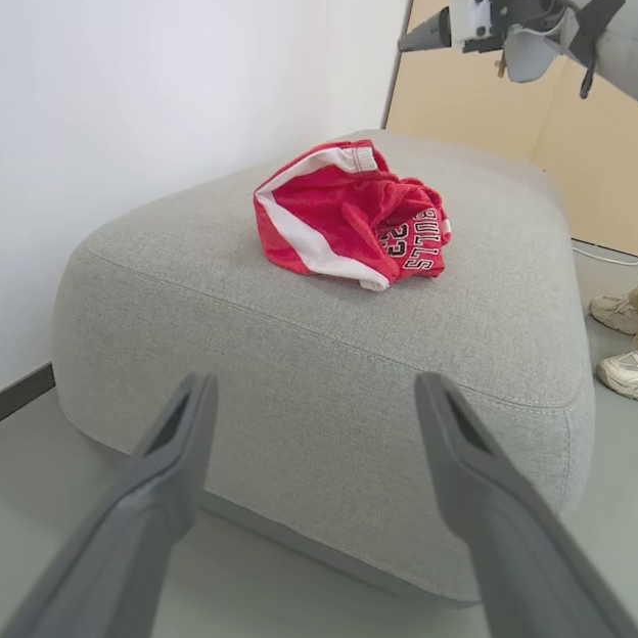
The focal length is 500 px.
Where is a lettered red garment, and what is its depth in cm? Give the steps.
Pixel: (351, 221)
Edge pixels: (262, 241), (438, 194)
Apparent size = √((438 - 262)² + (241 - 194)²) = 182 px
Physical size ≈ 17.6 cm
Depth = focal length × physical size / apparent size = 500 × 17.6 / 182 = 48.4 cm
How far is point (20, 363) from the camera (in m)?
0.742
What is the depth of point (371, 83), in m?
1.642
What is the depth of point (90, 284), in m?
0.498
